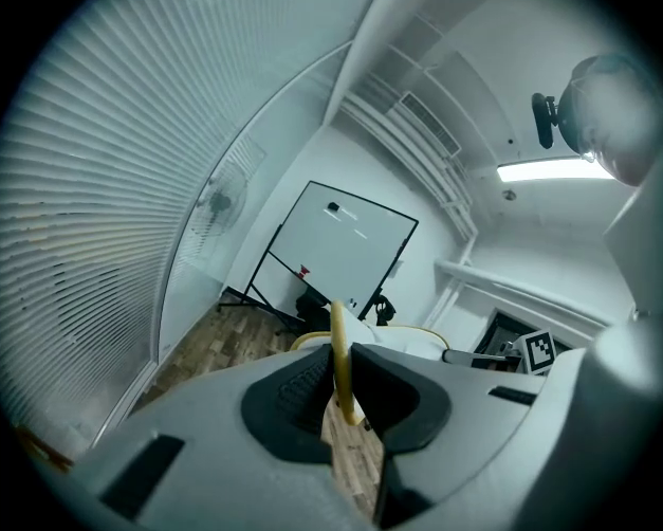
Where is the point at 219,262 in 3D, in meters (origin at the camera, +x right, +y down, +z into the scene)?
(-0.961, -0.025, 1.214)

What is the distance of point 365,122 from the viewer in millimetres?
1558

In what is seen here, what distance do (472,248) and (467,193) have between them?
3.571 ft

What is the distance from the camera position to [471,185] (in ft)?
6.279

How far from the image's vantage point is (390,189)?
220.8 centimetres

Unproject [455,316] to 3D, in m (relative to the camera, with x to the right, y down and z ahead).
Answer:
(2.271, 0.942, 2.418)

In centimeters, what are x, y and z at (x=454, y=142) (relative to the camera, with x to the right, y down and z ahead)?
(142.2, -145.1, 130.7)

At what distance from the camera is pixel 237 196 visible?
925 millimetres

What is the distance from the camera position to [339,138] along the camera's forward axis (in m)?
1.866

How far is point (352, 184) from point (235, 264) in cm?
188.8

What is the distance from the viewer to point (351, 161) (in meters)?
1.981

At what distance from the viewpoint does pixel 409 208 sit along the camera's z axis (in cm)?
235.6

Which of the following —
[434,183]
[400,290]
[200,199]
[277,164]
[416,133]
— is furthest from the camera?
[400,290]

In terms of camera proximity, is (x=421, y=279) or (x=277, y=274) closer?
(x=277, y=274)

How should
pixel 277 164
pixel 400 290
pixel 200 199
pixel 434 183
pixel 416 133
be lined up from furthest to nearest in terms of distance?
1. pixel 400 290
2. pixel 434 183
3. pixel 416 133
4. pixel 277 164
5. pixel 200 199

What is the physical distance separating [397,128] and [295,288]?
7.955 ft

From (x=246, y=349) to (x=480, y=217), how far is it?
4.035 m

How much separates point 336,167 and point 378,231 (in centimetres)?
130.0

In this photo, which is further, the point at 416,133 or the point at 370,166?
the point at 370,166

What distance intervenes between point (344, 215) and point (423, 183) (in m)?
1.600

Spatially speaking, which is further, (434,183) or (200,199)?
(434,183)

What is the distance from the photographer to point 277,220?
74.49 inches

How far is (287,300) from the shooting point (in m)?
2.123
